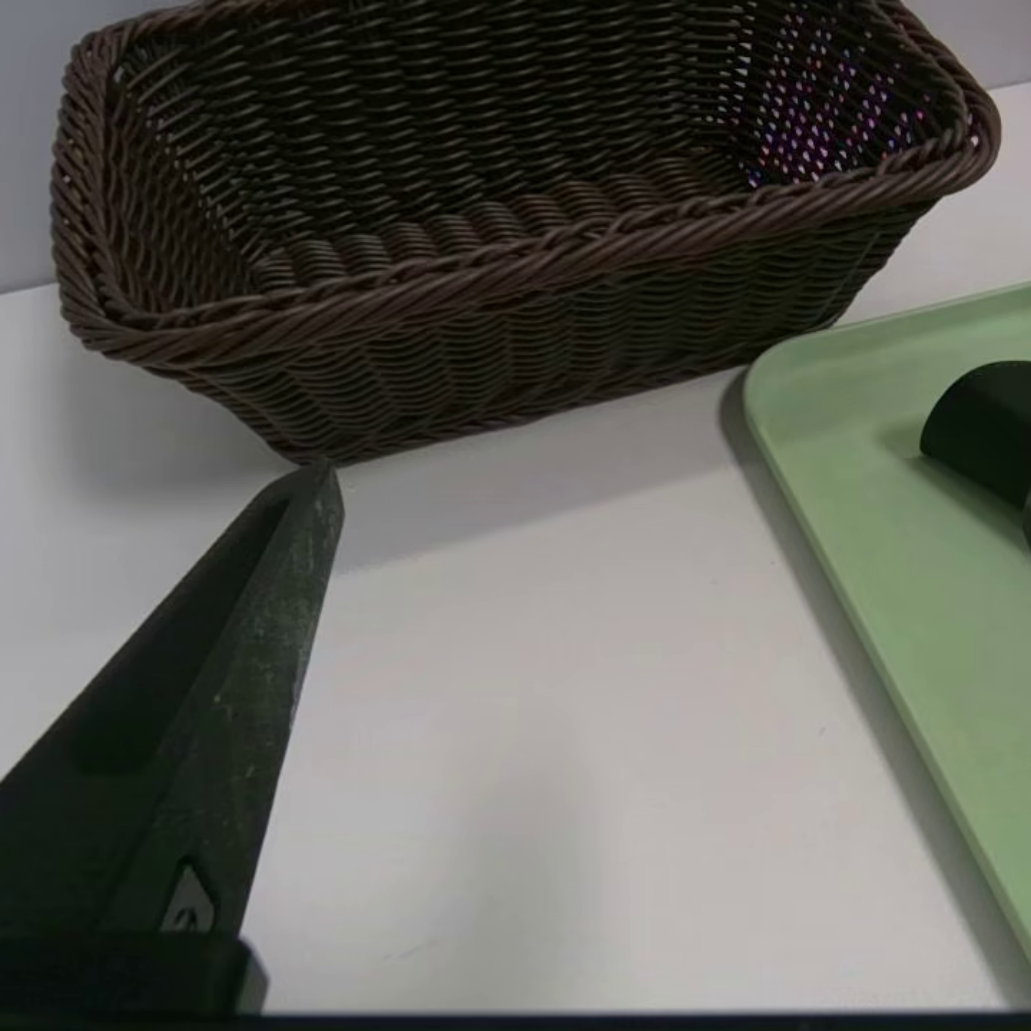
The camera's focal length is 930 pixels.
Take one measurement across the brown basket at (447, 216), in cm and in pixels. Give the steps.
Real size ≈ 27.2 cm
Opposite edges: (55, 230), (907, 230)
Apparent size = 907 - 55 = 852 px
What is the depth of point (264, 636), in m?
0.094
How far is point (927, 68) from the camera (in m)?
0.316
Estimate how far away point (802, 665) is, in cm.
29.1
